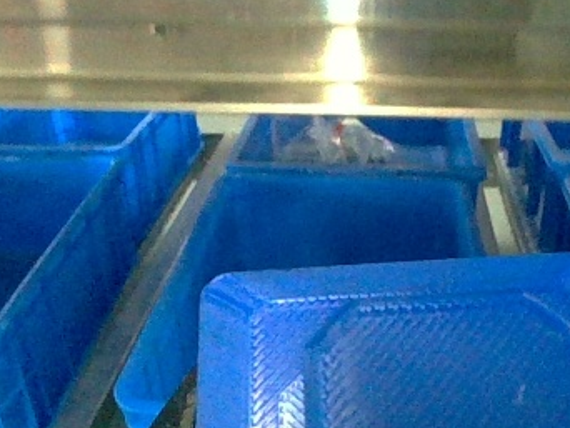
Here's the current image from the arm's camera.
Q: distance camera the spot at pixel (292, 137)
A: It's roughly 107.8 centimeters from the lens.
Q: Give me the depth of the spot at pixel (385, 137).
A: The depth is 119.3 centimeters.
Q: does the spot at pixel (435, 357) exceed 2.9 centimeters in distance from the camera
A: Yes
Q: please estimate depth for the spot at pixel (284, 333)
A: 6.8 centimeters from the camera.
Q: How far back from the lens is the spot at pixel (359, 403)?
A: Depth: 6.5 centimeters.
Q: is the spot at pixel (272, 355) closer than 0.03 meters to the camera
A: No
